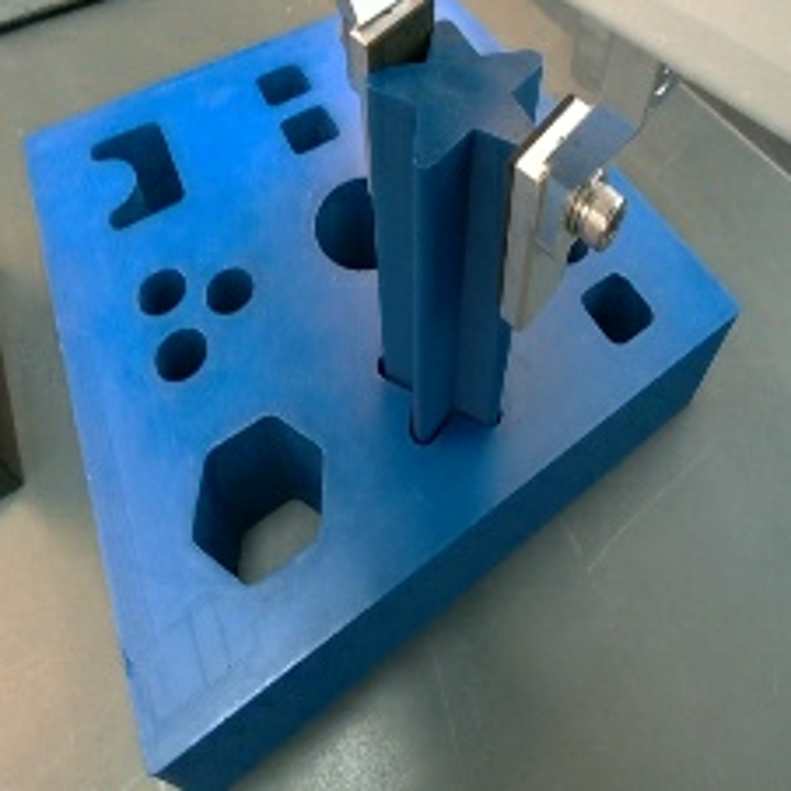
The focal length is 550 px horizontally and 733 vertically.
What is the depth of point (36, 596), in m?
0.204
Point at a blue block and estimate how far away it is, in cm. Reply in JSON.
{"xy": [222, 365], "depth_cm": 19.4}
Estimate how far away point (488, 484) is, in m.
0.176
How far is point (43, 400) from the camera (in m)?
0.243
